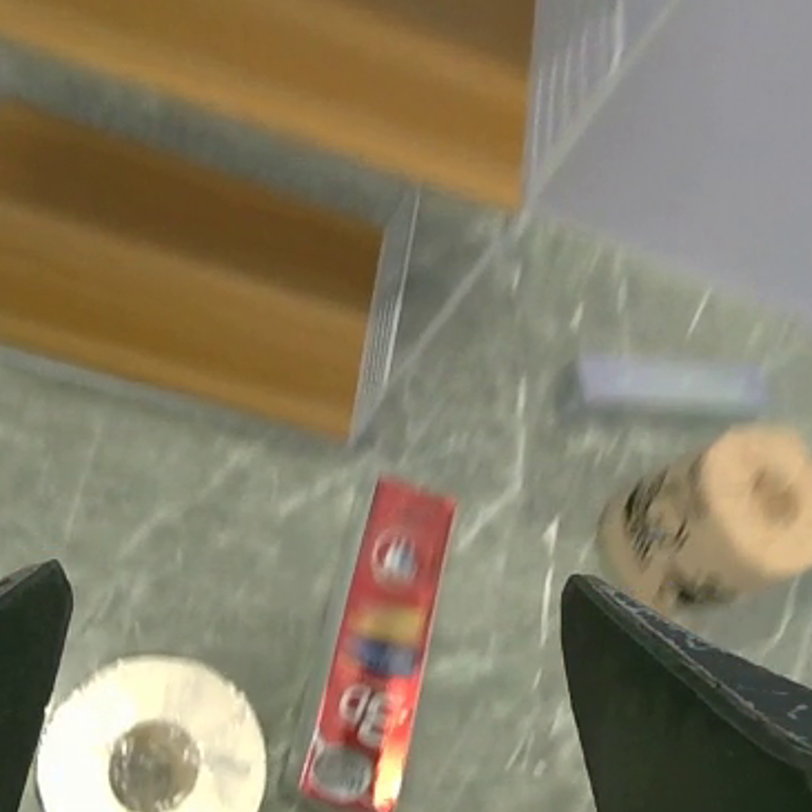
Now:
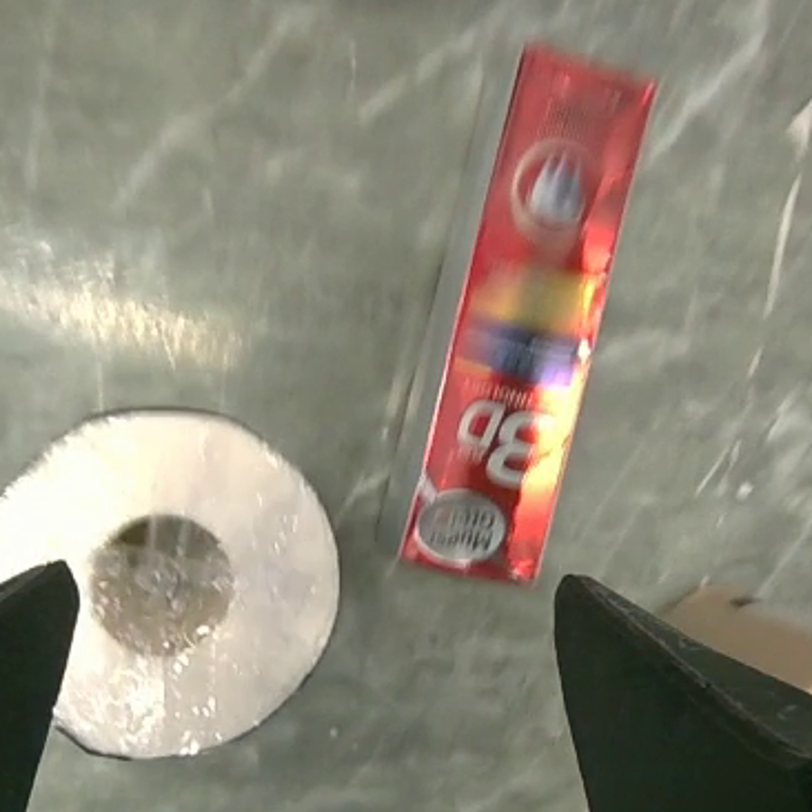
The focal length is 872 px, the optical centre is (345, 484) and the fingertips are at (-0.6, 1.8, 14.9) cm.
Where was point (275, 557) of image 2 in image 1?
[228, 751]
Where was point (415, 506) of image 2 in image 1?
[311, 753]
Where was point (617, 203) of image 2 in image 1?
[437, 567]
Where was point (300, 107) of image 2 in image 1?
[241, 505]
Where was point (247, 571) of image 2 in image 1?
[209, 760]
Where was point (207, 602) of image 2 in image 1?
[182, 781]
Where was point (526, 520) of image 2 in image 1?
[386, 771]
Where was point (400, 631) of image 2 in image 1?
out of view
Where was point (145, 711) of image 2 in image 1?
out of view
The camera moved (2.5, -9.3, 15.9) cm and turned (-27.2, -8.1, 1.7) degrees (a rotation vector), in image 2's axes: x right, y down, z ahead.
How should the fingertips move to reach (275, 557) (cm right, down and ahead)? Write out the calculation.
In image 1: (228, 751)
Lens distortion: small
Without the rotation = (228, 751) rotated by (27.2, 8.1, -1.7) degrees = (357, 328)
Parallax in y = 328 - 557 = -229 px
Pixels from centre = 328 - 484 = -156 px
Depth = (focal length × move down - pixels from centre × move ahead) / parallax = (872 × (-9.3) - (-156) × 15.9) / (-229) = (-8109.6 - (-2480.4)) / (-229) = -5629.2 / (-229) = 24.6 cm
Right of the camera = (x - centre x) × depth / focal length = (275 - 345) × 24.6 / 872 = -2.0 cm
Down from the camera = (y - centre y) × depth / focal length = (557 - 484) × 24.6 / 872 = 2.1 cm
Offset = (right, down, depth) - fingertips = (-2.0, 2.1, 24.6) - (-0.6, 1.8, 14.9) = (-1.4, 0.3, 9.7) cm
Between the fingers? no
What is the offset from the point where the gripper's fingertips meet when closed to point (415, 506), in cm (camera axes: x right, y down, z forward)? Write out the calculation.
In image 1: (311, 753)
Lens distortion: small
Without the rotation = (311, 753) rotated by (27.2, 8.1, -1.7) degrees = (438, 328)
Parallax in y = 328 - 506 = -178 px
Pixels from centre = 328 - 484 = -156 px
Depth = (focal length × move down - pixels from centre × move ahead) / parallax = (872 × (-9.3) - (-156) × 15.9) / (-178) = (-8109.6 - (-2480.4)) / (-178) = -5629.2 / (-178) = 31.6 cm
Right of the camera = (x - centre x) × depth / focal length = (415 - 345) × 31.6 / 872 = 2.5 cm
Down from the camera = (y - centre y) × depth / focal length = (506 - 484) × 31.6 / 872 = 0.8 cm
Offset = (right, down, depth) - fingertips = (2.5, 0.8, 31.6) - (-0.6, 1.8, 14.9) = (3.1, -1.0, 16.7) cm
Between the fingers? no
